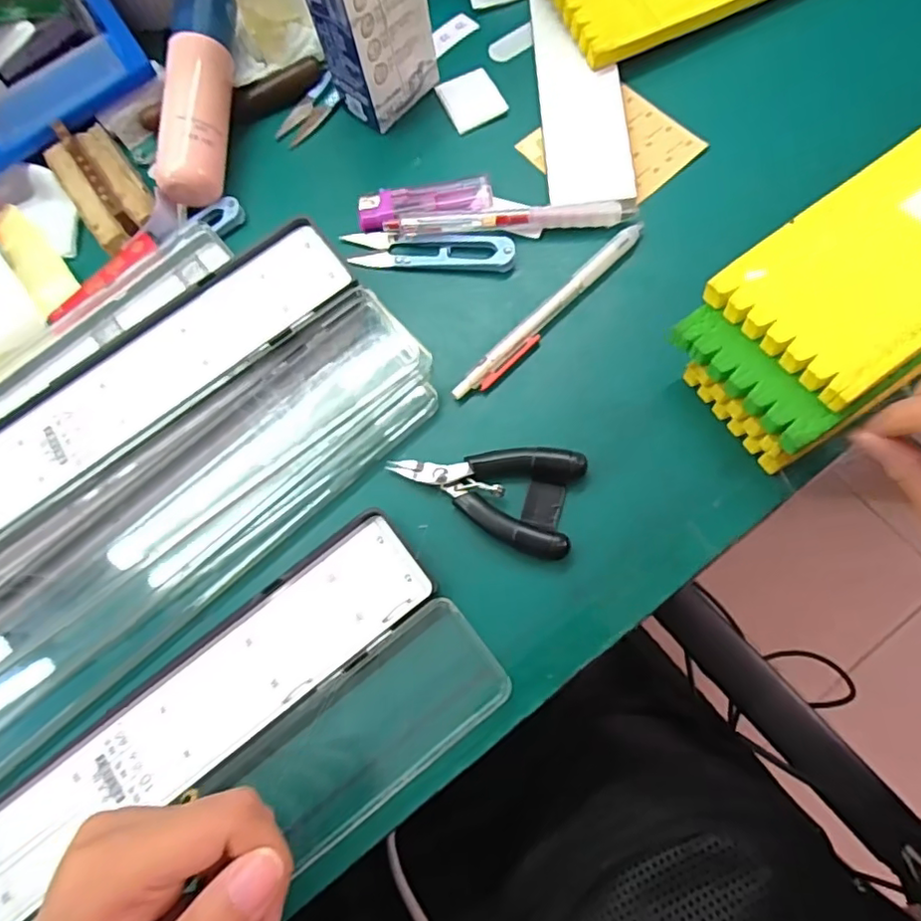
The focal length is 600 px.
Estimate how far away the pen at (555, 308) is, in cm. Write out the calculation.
Edges: (454, 397), (641, 225)
Actual size across the view ≈ 13.8 cm
Size in the image = √((641 - 454)² + (397 - 225)²) = 254 px
Depth = focal length · actual size / size in the image = 600 · 13.8 / 254 = 32.6 cm
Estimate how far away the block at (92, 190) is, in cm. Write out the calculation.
Edges: (55, 123), (135, 233)
Actual size across the view ≈ 8.1 cm
Size in the image = √((135 - 55)² + (233 - 123)²) = 136 px
Depth = focal length · actual size / size in the image = 600 · 8.1 / 136 = 35.7 cm
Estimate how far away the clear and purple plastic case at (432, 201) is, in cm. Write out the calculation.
Edges: (358, 215), (491, 189)
Actual size across the view ≈ 8.0 cm
Size in the image = √((491 - 358)² + (215 - 189)²) = 136 px
Depth = focal length · actual size / size in the image = 600 · 8.0 / 136 = 35.3 cm
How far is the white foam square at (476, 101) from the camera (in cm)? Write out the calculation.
Edges: (446, 113), (496, 86)
Actual size across the view ≈ 3.6 cm
Size in the image = √((496 - 446)² + (113 - 86)²) = 57 px
Depth = focal length · actual size / size in the image = 600 · 3.6 / 57 = 37.9 cm
